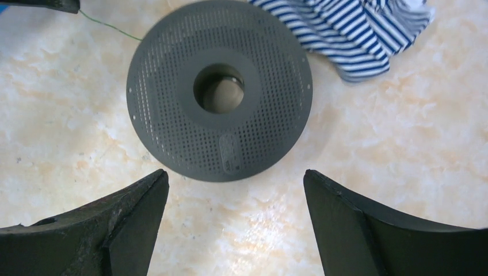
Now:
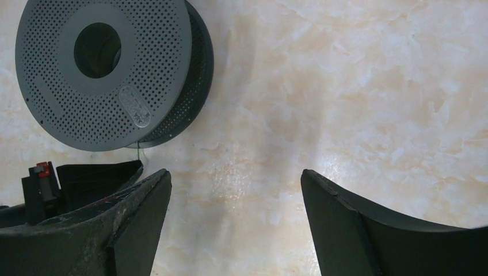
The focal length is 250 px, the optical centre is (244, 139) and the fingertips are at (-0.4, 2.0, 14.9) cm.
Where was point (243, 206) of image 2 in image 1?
[268, 258]
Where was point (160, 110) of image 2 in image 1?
[250, 170]
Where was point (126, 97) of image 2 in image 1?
[226, 143]
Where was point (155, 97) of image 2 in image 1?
[251, 158]
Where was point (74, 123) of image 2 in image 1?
[165, 136]
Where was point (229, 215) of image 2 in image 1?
[253, 261]
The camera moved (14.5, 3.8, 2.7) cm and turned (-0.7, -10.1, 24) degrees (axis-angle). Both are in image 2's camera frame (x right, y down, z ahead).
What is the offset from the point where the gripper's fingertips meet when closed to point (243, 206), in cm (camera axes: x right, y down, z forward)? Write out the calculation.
In image 1: (268, 258)
Lens distortion: small
Corrected for the turn = (268, 258) rotated by (0.7, 10.1, -24) degrees = (361, 230)
Parallax in x = 361 − 243 = 118 px
Pixels from centre = 361 − 244 = 117 px
Depth = (focal length × move right − pixels from centre × move ahead) / parallax = (250 × 14.5 − 117 × 2.7) / 118 = (3625 − 315.9) / 118 = 3309.1 / 118 = 28.0 cm
Right of the camera = (x − centre x) × depth / focal length = (243 − 244) × 28.0 / 250 = -0.1 cm
Down from the camera = (y − centre y) × depth / focal length = (206 − 139) × 28.0 / 250 = 7.5 cm
From the fingertips = (right, down, depth) − fingertips = (-0.1, 7.5, 28.0) − (-0.4, 2.0, 14.9) = (0.3, 5.5, 13.1) cm
Is that point where the fingertips would close? no
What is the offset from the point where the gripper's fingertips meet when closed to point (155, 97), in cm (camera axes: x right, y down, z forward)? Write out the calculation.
In image 1: (251, 158)
Lens distortion: small
Corrected for the turn = (251, 158) rotated by (0.7, 10.1, -24) degrees = (301, 142)
Parallax in x = 301 − 155 = 146 px
Pixels from centre = 301 − 244 = 57 px
Depth = (focal length × move right − pixels from centre × move ahead) / parallax = (250 × 14.5 − 57 × 2.7) / 146 = (3625 − 153.9) / 146 = 3471.1 / 146 = 23.8 cm
Right of the camera = (x − centre x) × depth / focal length = (155 − 244) × 23.8 / 250 = -8.5 cm
Down from the camera = (y − centre y) × depth / focal length = (97 − 139) × 23.8 / 250 = -4.0 cm
From the fingertips = (right, down, depth) − fingertips = (-8.5, -4.0, 23.8) − (-0.4, 2.0, 14.9) = (-8.1, -6.0, 8.9) cm
Is that point where the fingertips would close? no
